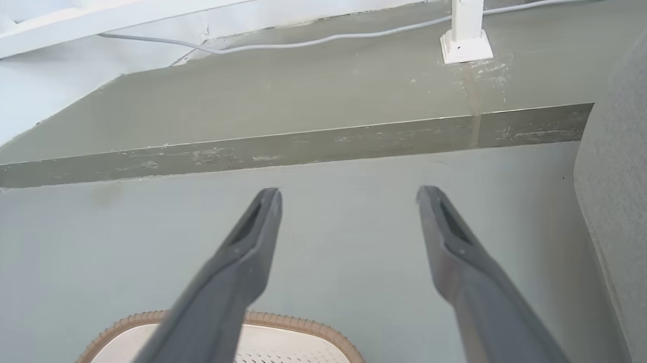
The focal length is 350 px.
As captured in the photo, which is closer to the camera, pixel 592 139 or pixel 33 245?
pixel 592 139

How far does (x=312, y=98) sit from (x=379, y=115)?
0.419ft

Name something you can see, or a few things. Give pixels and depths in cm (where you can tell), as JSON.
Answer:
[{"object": "thin pale cable", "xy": [364, 35]}, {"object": "raised grey concrete step", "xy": [280, 108], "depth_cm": 58.3}, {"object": "smooth grey floor", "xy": [62, 256], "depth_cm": 61.6}, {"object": "white-painted post", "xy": [466, 2], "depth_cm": 47.6}]

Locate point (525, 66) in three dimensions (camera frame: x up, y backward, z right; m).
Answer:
(0.170, -0.494, 0.298)

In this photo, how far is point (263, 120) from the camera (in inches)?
22.60

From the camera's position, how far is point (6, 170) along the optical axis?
28.60 inches

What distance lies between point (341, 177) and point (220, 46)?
1.488ft

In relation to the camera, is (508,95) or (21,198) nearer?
(508,95)

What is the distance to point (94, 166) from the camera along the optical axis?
0.677 metres

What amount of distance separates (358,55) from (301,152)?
0.695ft

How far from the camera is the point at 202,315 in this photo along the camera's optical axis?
0.228 feet

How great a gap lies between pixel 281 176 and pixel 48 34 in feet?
1.573

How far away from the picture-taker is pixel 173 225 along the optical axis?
0.589m

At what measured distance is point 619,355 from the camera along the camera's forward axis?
0.325 metres

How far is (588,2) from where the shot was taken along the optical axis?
549mm

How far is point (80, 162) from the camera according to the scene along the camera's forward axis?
67.1 cm

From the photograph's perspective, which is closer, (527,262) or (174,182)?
(527,262)

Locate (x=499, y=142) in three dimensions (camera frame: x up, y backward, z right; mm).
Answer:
(57, -496, 257)
